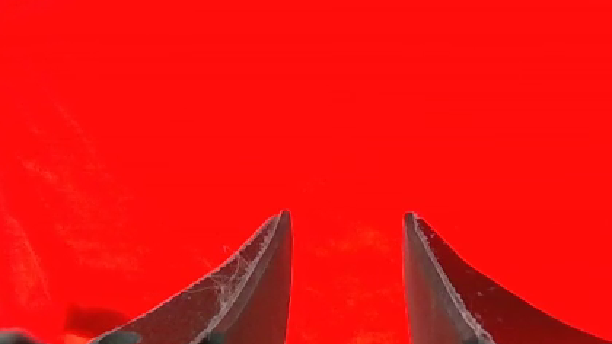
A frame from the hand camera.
**Question:** Say how far the tool tip is from the red cloth @ [516, 22].
**Answer:** 4.4 in.

